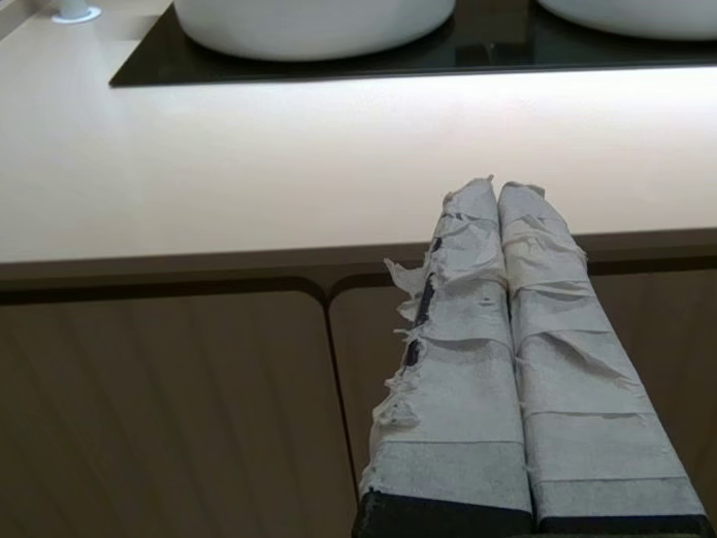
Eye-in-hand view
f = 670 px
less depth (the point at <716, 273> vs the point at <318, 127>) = point at <716, 273>
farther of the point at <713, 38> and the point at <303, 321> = point at <713, 38>
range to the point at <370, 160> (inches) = 22
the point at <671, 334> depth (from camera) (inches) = 20
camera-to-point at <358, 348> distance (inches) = 21
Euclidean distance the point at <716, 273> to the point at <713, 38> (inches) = 14
